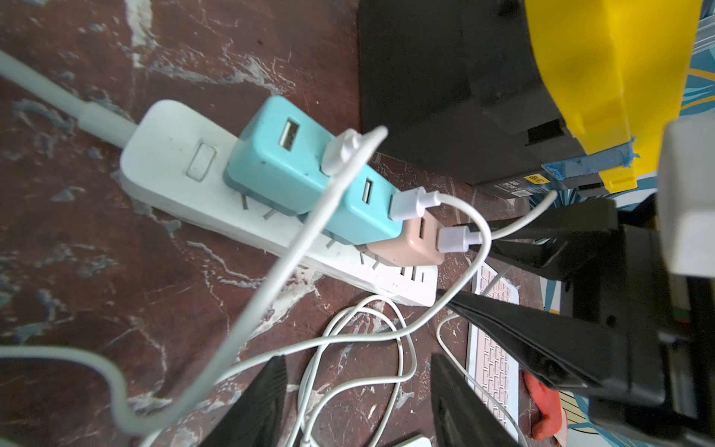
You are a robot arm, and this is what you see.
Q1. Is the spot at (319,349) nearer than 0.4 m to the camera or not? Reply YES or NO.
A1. YES

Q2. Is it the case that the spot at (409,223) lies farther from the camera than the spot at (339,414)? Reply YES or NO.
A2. NO

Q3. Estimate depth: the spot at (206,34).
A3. approximately 0.148 m

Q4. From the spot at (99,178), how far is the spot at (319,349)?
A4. approximately 0.142 m

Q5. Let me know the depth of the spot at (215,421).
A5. approximately 0.126 m

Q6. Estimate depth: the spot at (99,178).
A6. approximately 0.110 m

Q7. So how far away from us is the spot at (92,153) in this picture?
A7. approximately 0.110 m

